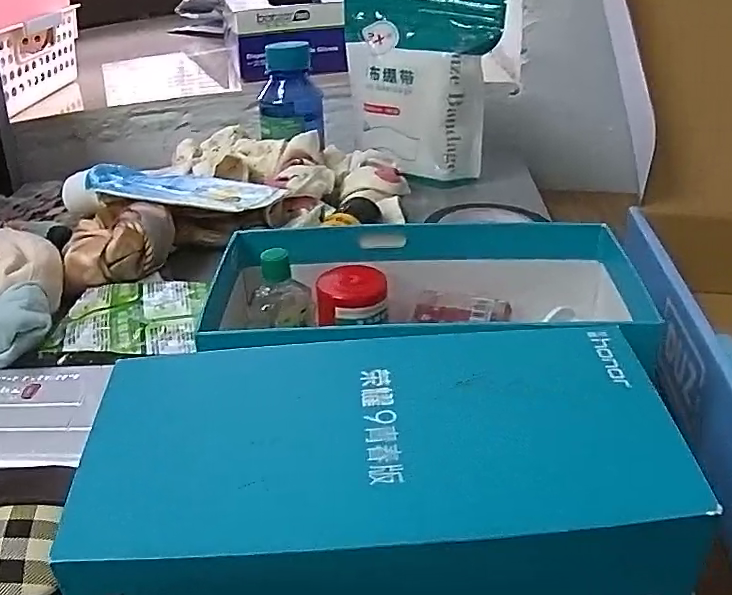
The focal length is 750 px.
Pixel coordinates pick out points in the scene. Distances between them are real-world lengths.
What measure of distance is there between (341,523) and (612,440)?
75 mm

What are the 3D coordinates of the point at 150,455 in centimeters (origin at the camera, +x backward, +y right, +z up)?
(-18.8, -5.7, -4.1)

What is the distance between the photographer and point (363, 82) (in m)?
0.503

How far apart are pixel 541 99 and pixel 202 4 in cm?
59.1

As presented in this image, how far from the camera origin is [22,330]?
0.306 meters

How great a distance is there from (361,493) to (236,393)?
2.20 inches

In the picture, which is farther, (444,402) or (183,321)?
(183,321)

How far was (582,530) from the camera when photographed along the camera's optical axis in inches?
6.26

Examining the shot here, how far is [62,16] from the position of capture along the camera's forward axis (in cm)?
68.6

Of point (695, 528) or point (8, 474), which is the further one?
point (8, 474)

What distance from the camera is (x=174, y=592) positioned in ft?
0.534

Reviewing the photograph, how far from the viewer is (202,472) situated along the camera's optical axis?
7.13 inches

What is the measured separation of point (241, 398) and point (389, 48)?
0.344 meters

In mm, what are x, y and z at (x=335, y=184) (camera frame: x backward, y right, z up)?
(-456, -19, 70)

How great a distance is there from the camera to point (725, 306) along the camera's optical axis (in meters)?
0.416

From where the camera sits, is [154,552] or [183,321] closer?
[154,552]

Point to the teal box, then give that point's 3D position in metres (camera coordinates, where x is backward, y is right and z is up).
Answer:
(381, 491), at (-0.173, 0.004, -0.046)

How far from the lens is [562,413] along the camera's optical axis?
195mm
